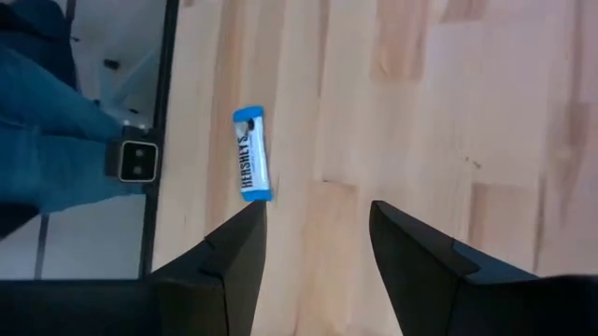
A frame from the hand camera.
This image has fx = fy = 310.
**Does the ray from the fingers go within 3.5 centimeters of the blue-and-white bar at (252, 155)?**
Nope

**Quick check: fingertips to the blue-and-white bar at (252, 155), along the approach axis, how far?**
Around 7.5 inches to go.

